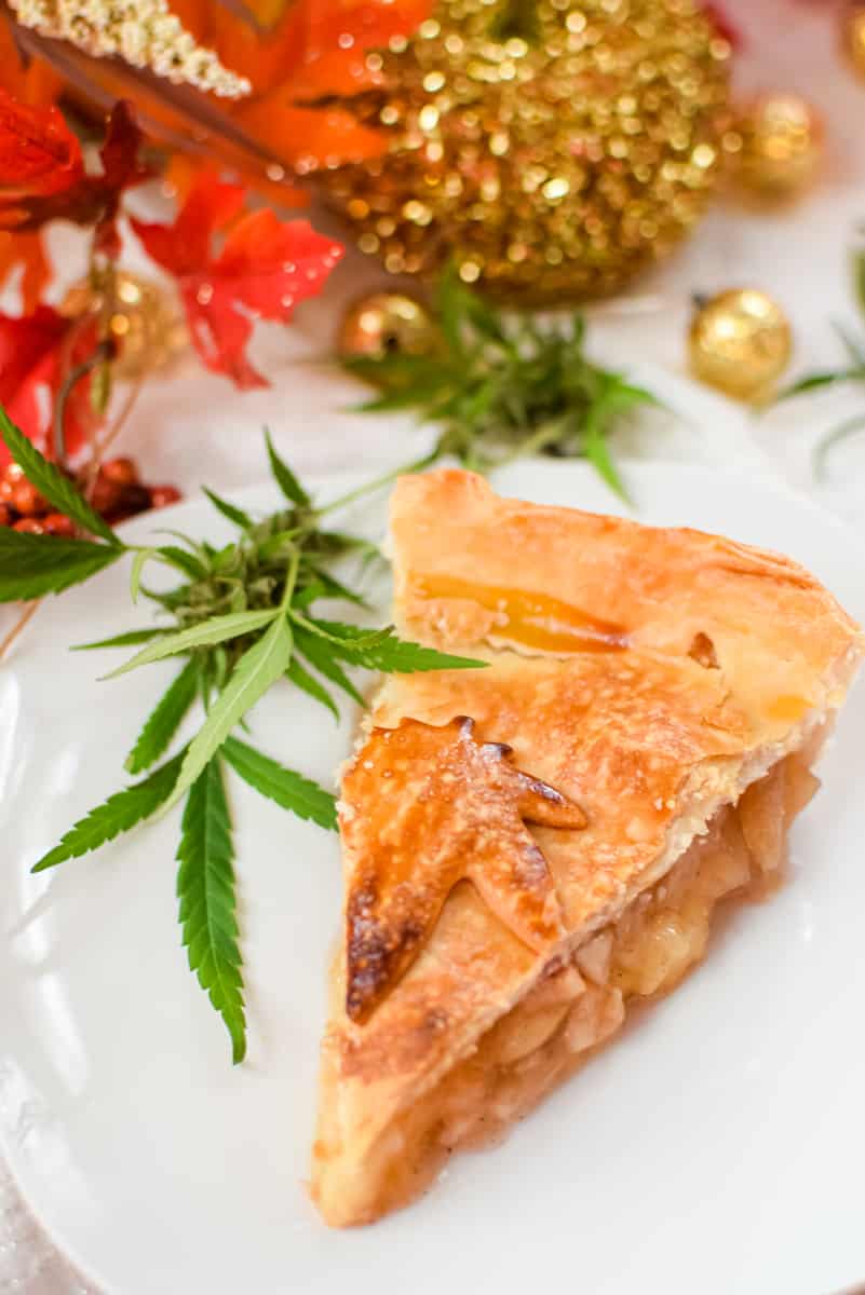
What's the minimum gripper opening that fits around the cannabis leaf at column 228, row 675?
approx. 0.091 m
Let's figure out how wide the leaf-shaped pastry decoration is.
approx. 0.042 m
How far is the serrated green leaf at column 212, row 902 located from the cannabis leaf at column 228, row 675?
approx. 0.052 m
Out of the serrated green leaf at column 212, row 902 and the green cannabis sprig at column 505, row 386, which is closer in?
the serrated green leaf
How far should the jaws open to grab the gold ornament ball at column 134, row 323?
approx. 0.029 m
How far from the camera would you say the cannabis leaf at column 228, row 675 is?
approx. 0.382 m
